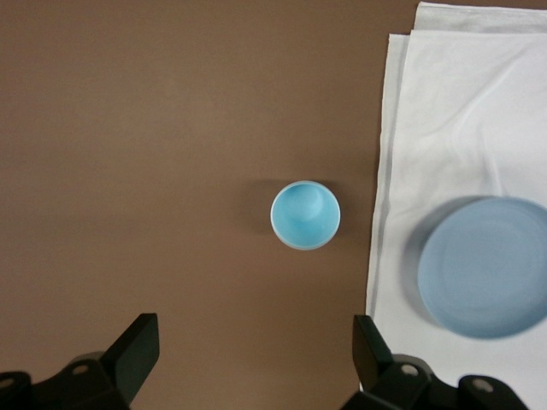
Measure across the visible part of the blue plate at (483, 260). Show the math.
Real size: about 19.0 cm
Edge pixels: (482, 200), (482, 337)
Apparent size = 337 - 200 = 137 px
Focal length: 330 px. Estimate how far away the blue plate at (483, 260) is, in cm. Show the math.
Depth = focal length * real size / apparent size = 330 * 19.0 / 137 = 45.8 cm
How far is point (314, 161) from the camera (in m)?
0.43
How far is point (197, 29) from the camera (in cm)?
40.7
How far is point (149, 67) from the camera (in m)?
0.42
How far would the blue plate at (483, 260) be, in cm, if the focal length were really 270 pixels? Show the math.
Depth = focal length * real size / apparent size = 270 * 19.0 / 137 = 37.4 cm
